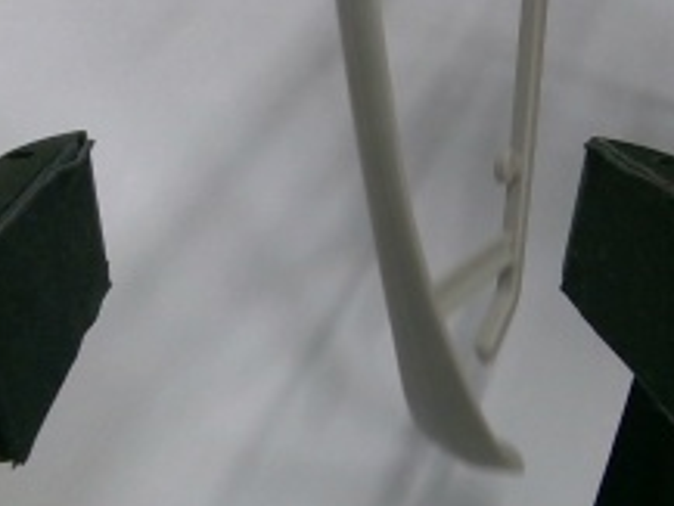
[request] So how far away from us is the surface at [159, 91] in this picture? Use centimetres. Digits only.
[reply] 29.9
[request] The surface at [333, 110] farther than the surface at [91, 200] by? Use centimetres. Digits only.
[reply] 22.0
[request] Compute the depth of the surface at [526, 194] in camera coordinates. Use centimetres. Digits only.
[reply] 32.8
